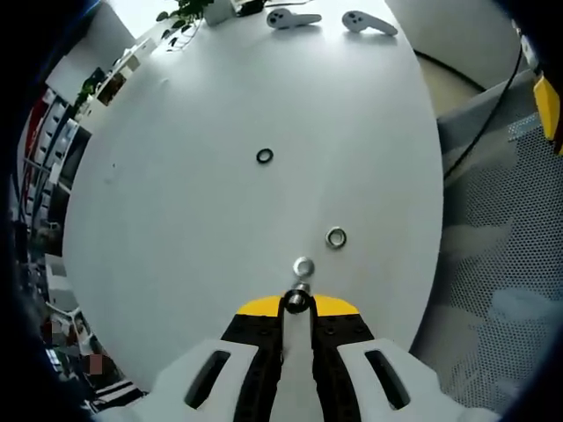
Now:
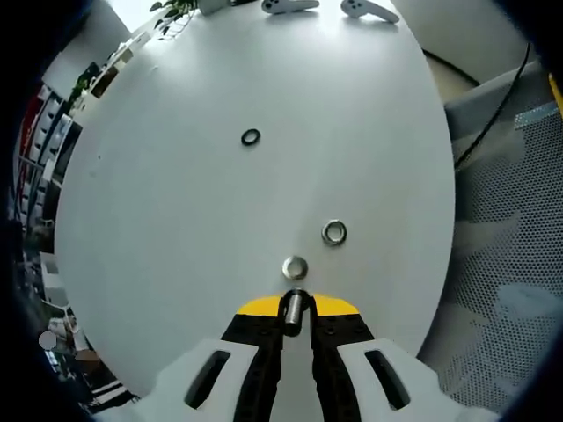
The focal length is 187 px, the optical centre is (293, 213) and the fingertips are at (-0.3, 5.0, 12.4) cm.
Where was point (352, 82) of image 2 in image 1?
[353, 98]
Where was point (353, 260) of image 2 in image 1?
[352, 263]
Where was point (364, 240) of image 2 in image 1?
[363, 245]
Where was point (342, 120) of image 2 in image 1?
[344, 137]
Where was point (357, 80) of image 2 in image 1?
[358, 96]
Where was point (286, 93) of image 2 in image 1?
[293, 112]
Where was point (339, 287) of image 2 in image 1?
[340, 288]
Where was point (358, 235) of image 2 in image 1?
[357, 240]
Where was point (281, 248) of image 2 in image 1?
[289, 253]
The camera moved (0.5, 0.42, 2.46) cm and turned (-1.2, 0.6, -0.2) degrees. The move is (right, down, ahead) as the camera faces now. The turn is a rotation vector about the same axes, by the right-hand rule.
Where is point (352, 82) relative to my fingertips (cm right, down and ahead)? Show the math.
In image 1: (353, 98)
Lens distortion: too large to triangulate
Estimated depth ≈ 16.6 cm
Right of the camera ≈ 6.7 cm
Down from the camera ≈ -15.1 cm
From the fingertips = (right, down, depth) − fingertips = (6.7, -15.1, 16.6) − (-0.3, 5.0, 12.4) = (7.0, -20.1, 4.2) cm
Between the fingers? no
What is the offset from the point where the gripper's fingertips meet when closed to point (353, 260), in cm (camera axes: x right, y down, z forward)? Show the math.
In image 1: (352, 263)
Lens distortion: small
With the camera's turn undone = (352, 263) rotated by (1.2, -0.6, 0.2) degrees = (349, 259)
Shift in x = 349 − 353 = -4 px, too small to triangulate
Estimated depth ≈ 13.6 cm
Right of the camera ≈ 4.6 cm
Down from the camera ≈ 3.6 cm
From the fingertips = (right, down, depth) − fingertips = (4.6, 3.6, 13.6) − (-0.3, 5.0, 12.4) = (4.9, -1.4, 1.2) cm
Between the fingers? maybe
